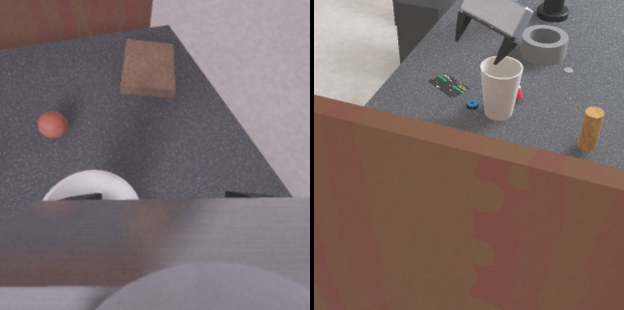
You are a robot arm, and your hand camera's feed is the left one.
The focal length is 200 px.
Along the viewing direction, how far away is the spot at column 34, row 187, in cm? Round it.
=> 27
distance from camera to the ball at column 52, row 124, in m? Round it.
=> 0.28
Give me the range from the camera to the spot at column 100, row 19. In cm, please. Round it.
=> 52
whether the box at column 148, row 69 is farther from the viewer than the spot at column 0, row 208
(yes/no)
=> Yes
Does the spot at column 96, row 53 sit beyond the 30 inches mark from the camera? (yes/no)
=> No
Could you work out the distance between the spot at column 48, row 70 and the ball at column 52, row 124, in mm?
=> 156
